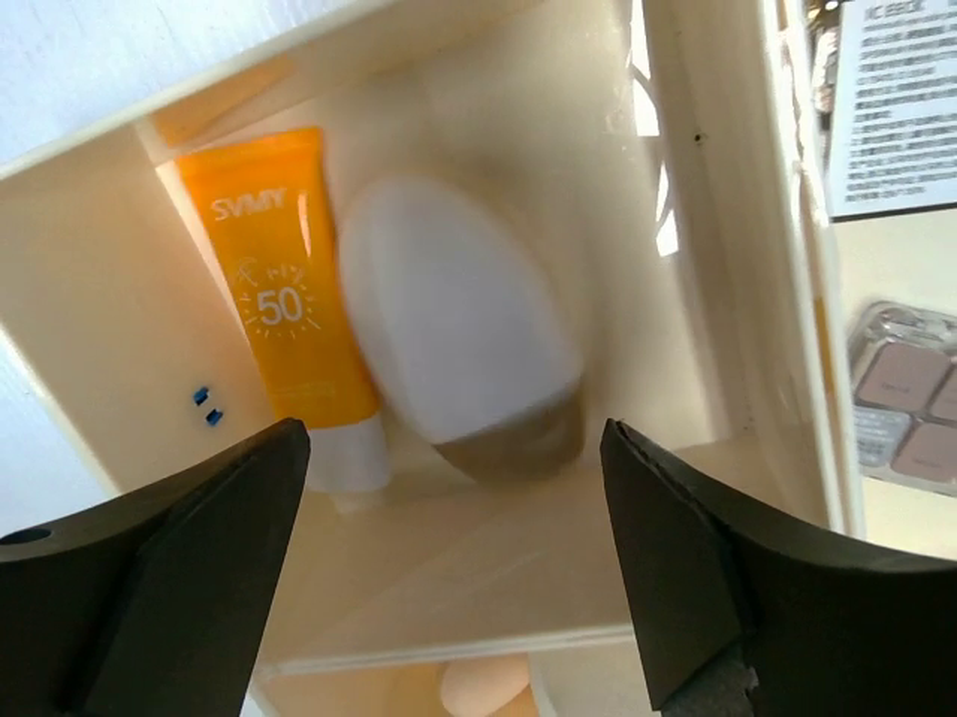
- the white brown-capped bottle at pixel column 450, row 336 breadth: 6 cm
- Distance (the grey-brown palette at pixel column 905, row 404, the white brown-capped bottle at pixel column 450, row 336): 14 cm
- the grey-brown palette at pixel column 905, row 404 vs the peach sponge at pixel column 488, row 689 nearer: the grey-brown palette
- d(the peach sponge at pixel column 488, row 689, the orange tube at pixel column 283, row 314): 15 cm
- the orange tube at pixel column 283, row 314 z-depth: 18 cm
